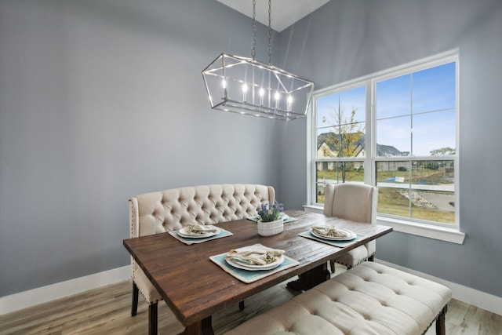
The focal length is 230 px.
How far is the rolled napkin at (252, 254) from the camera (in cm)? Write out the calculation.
Opposite edges: (227, 254), (283, 254)
Actual size ≈ 28.4 cm
Apparent size = 283 − 227 = 56 px
Depth = focal length × actual size ÷ apparent size = 230 × 28.4 ÷ 56 = 116.6 cm
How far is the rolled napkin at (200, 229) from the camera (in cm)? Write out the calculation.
Opposite edges: (186, 228), (217, 230)
Actual size ≈ 21.1 cm
Apparent size = √((217 − 186)² + (230 − 228)²) = 31 px
Depth = focal length × actual size ÷ apparent size = 230 × 21.1 ÷ 31 = 156.5 cm
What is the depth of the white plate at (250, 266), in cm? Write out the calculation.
Opposite edges: (226, 262), (284, 260)
Actual size ≈ 27.5 cm
Apparent size = √((284 − 226)² + (262 − 260)²) = 58 px
Depth = focal length × actual size ÷ apparent size = 230 × 27.5 ÷ 58 = 109.1 cm
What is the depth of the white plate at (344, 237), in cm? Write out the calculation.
Opposite edges: (311, 235), (357, 235)
Actual size ≈ 30.2 cm
Apparent size = 357 − 311 = 46 px
Depth = focal length × actual size ÷ apparent size = 230 × 30.2 ÷ 46 = 151.0 cm
